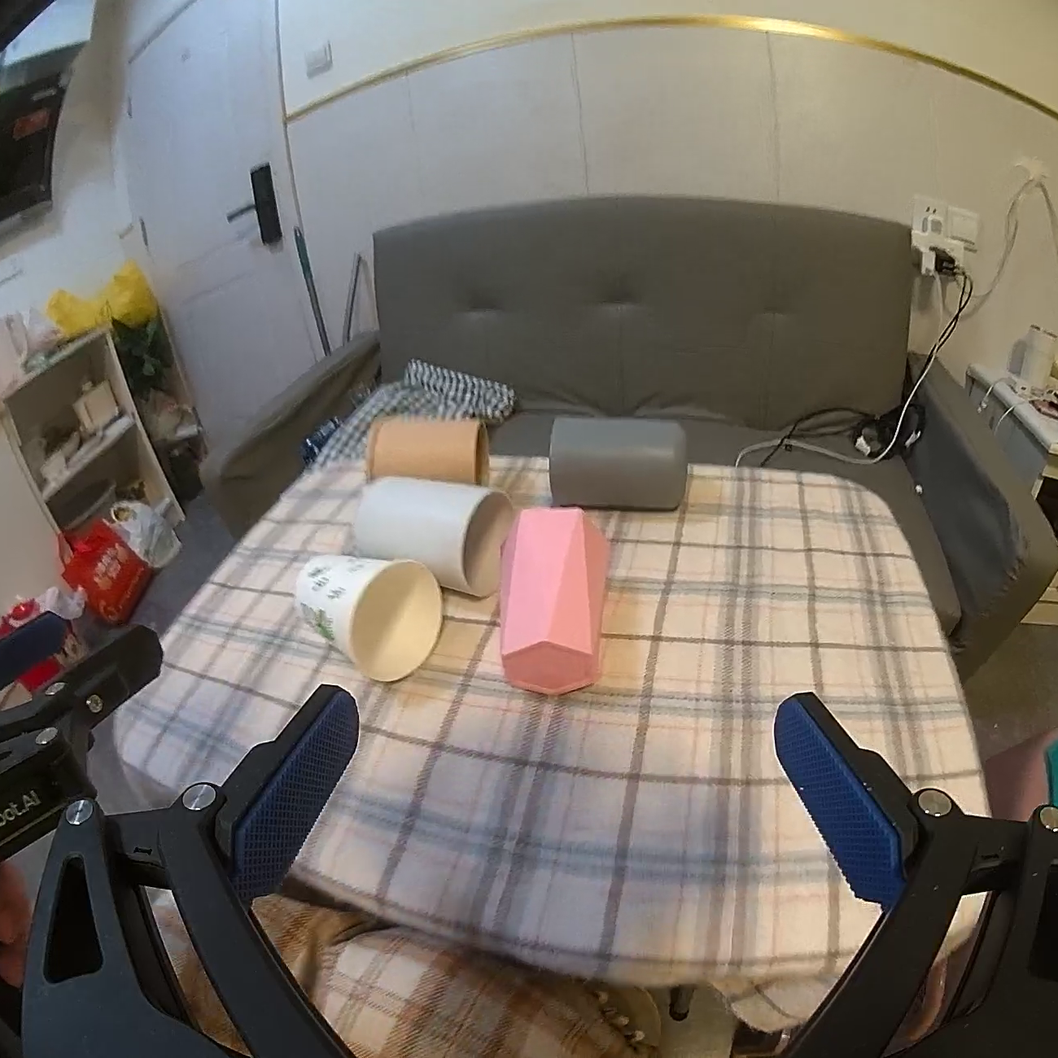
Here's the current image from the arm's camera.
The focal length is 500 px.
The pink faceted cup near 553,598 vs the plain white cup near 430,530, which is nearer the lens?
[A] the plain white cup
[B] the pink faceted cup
[B]
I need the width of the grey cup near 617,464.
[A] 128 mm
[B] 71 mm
[B]
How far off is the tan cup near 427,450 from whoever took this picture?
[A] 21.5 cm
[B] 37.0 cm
[B]
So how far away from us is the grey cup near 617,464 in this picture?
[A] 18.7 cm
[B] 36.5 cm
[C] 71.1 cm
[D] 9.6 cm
[B]
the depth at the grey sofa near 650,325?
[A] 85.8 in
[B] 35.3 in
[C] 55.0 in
[B]
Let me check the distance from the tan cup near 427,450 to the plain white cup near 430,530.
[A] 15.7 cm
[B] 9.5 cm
[B]
